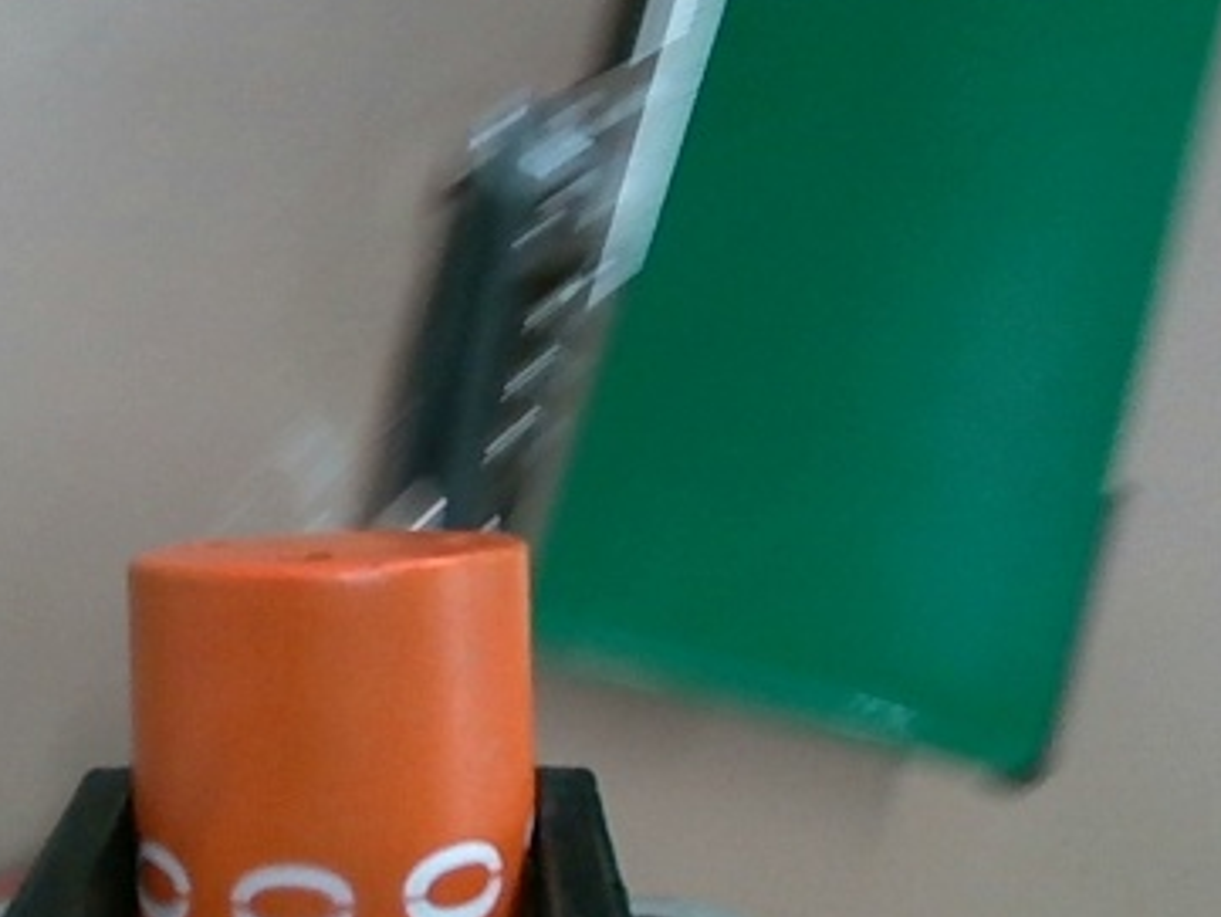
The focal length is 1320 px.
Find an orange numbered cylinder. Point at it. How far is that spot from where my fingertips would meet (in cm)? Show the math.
Where the fingertips would meet: at (340, 838), depth ≈ 16.4 cm
Orange numbered cylinder: at (333, 685), depth ≈ 12.5 cm
Forward = object depth - fingertip depth = 12.5 - 16.4 = -3.9 cm
Right of the fingertips ≈ 0.2 cm
Down from the fingertips ≈ -3.0 cm
Distance = sqrt(forward^2 + right^2 + down^2) = sqrt((-3.9)^2 + 0.2^2 + (-3.0)^2) = 4.9 cm
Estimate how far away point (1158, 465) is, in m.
0.428
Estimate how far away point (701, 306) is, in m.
0.289
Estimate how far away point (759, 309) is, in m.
0.294
